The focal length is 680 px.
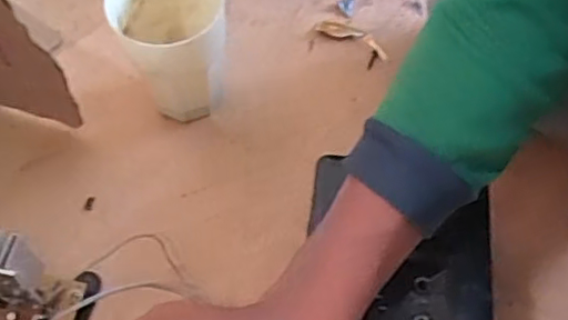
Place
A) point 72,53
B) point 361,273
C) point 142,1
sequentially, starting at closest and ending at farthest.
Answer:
point 361,273, point 142,1, point 72,53

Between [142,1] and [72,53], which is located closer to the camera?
[142,1]

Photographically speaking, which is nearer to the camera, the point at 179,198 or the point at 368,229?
the point at 368,229

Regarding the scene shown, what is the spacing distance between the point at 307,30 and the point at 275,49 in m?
0.03

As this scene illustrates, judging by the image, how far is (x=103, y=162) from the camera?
495 millimetres

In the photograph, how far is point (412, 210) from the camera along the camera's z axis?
32.9 centimetres

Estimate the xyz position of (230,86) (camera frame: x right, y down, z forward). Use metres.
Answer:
(-0.041, -0.057, 0.525)

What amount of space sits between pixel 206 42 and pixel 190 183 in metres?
0.11

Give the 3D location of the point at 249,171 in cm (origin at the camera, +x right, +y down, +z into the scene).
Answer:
(-2.4, 0.8, 49.2)

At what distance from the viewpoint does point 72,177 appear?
0.49 metres

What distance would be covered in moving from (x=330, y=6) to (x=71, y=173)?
0.24 metres

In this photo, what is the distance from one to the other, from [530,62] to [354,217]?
115 mm

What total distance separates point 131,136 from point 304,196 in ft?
0.44

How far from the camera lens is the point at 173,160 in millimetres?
495

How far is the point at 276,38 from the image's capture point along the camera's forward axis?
1.803 ft

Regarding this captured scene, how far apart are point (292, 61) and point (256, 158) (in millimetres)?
91

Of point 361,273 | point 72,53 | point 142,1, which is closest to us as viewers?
point 361,273

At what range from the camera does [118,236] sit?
480mm

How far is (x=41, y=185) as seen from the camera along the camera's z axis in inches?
19.23

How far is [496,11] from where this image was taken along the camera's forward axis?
0.32 meters

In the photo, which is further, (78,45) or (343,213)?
(78,45)

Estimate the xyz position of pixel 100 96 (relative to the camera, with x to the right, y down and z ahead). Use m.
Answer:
(-0.137, -0.048, 0.519)

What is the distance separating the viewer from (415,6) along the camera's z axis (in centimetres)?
55.6
